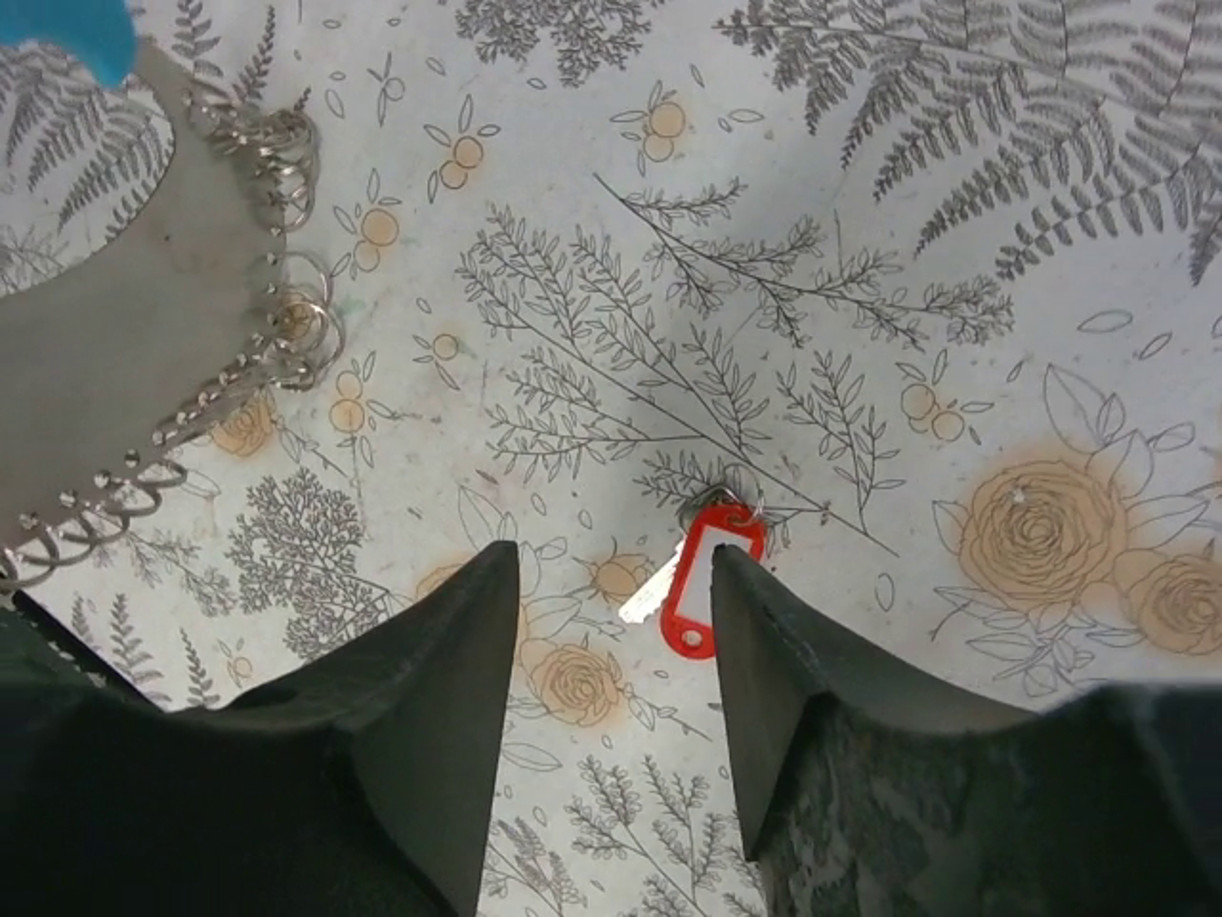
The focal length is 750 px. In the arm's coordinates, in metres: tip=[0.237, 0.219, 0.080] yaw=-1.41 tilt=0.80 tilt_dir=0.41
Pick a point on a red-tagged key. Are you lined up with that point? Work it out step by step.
Red-tagged key: at (722, 524)
Where the gripper would land, going straight down: (680, 504)
Offset right in the image ≈ 0.013 m
Offset up in the image ≈ -0.005 m
Image right, in the arm's axes = (cos(yaw), sin(yaw)) = (cos(-1.41), sin(-1.41)) = (0.160, -0.987)
Image up, in the arm's axes = (-sin(yaw), cos(yaw)) = (0.987, 0.160)
Move = offset right * image right + offset up * image up = 0.013 * (0.160, -0.987) + (-0.005) * (0.987, 0.160) = (-0.003, -0.014) m
Target = tip + move = (0.237, 0.219) + (-0.003, -0.014) = (0.234, 0.205) m
Length of the move = sqrt((-0.003)^2 + (-0.014)^2) = 0.014 m
Lined up (within 0.02 m)? 0.014 < 0.02, so yes
